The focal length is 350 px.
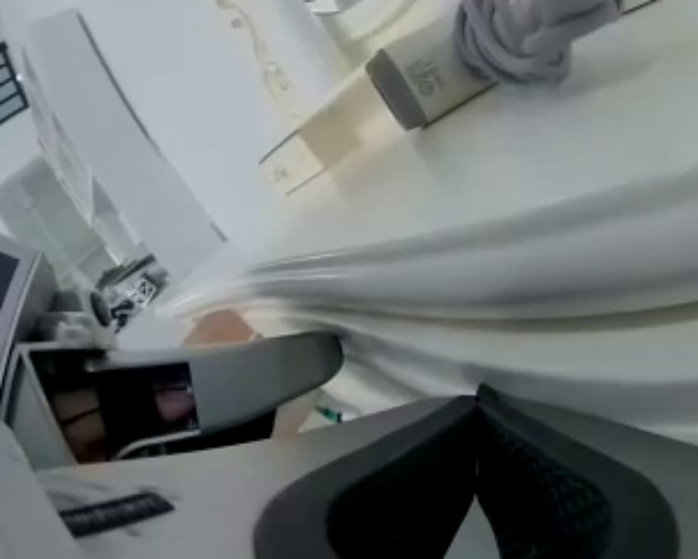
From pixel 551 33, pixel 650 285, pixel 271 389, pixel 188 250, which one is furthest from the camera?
pixel 188 250

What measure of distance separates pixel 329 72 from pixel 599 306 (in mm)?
502

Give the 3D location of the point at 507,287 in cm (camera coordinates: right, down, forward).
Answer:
(3.3, 0.2, 7.0)

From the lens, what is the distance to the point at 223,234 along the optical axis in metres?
1.456

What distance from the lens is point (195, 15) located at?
2.240 ft

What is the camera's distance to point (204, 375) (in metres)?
0.134

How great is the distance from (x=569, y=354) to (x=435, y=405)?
43 millimetres

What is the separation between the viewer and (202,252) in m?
1.415

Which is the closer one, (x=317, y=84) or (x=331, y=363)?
(x=331, y=363)

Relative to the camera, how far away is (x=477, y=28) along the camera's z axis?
0.132 metres

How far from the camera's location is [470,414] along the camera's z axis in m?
0.098

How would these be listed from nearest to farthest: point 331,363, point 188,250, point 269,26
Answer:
point 331,363 < point 269,26 < point 188,250

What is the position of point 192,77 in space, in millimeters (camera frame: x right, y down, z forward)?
(-440, -497, 853)

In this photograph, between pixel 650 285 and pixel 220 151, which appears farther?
pixel 220 151

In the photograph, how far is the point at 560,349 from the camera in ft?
0.283

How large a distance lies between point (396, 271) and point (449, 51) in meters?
0.183

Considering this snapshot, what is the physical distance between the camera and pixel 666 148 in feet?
0.144

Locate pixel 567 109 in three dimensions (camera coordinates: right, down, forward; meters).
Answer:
(0.071, -0.058, 0.093)

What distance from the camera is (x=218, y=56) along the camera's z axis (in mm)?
727

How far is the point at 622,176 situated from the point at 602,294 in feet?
0.078

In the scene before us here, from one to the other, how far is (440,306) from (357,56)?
0.506m

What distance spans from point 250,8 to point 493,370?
0.592 m

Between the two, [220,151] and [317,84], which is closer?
[317,84]
